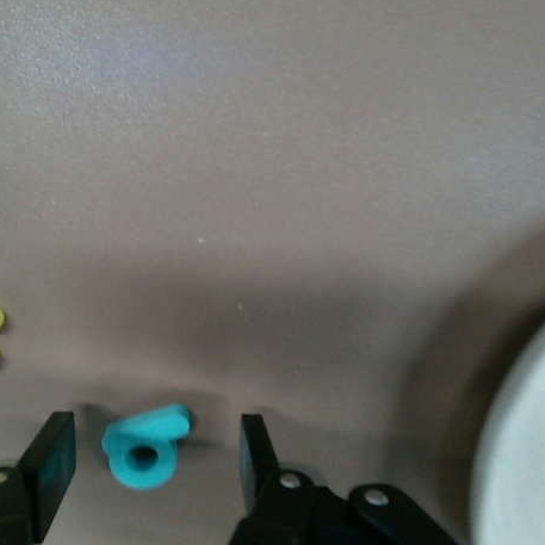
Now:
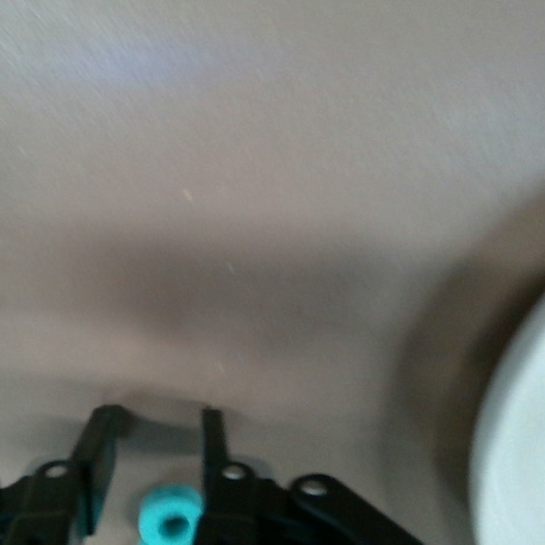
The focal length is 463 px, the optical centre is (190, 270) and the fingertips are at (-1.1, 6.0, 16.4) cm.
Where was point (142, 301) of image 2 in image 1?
[158, 335]
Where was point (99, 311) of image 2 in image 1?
[119, 345]
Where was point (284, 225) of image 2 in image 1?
[290, 269]
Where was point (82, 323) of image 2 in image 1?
[103, 356]
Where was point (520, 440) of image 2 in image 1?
[520, 468]
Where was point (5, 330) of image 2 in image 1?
[33, 361]
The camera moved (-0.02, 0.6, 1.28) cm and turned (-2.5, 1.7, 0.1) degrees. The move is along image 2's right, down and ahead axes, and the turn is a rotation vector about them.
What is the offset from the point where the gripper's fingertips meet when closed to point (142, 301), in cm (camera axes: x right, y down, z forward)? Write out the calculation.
Same point in image 1: (158, 335)
Lens distortion: small
Without the rotation = (158, 335) rotated by (2.5, -1.7, -0.1) degrees = (144, 315)
Shift in y = 315 − 301 = 14 px
Pixels from centre = 315 − 270 = 45 px
Depth = (focal length × move down − pixels from centre × move ahead) ÷ shift = (463 × 0.6 − 45 × 1.28) ÷ 14 = (277.8 − 57.6) ÷ 14 = 220.2 ÷ 14 = 15.7 cm
Right of the camera = (x − centre x) × depth ÷ focal length = (142 − 190) × 15.7 ÷ 463 = -1.6 cm
Down from the camera = (y − centre y) × depth ÷ focal length = (301 − 270) × 15.7 ÷ 463 = 1.1 cm
From the fingertips = (right, down, depth) − fingertips = (-1.6, 1.1, 15.7) − (-1.1, 6.0, 16.4) = (-0.5, -4.9, -0.7) cm
Between the fingers? no
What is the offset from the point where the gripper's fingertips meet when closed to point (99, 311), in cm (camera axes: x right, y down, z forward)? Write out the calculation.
Same point in image 1: (119, 345)
Lens distortion: small
Without the rotation = (119, 345) rotated by (2.5, -1.7, -0.1) degrees = (105, 325)
Shift in y = 325 − 311 = 14 px
Pixels from centre = 325 − 270 = 55 px
Depth = (focal length × move down − pixels from centre × move ahead) ÷ shift = (463 × 0.6 − 55 × 1.28) ÷ 14 = (277.8 − 70.4) ÷ 14 = 207.4 ÷ 14 = 14.8 cm
Right of the camera = (x − centre x) × depth ÷ focal length = (99 − 190) × 14.8 ÷ 463 = -2.9 cm
Down from the camera = (y − centre y) × depth ÷ focal length = (311 − 270) × 14.8 ÷ 463 = 1.3 cm
From the fingertips = (right, down, depth) − fingertips = (-2.9, 1.3, 14.8) − (-1.1, 6.0, 16.4) = (-1.8, -4.7, -1.6) cm
Between the fingers? no
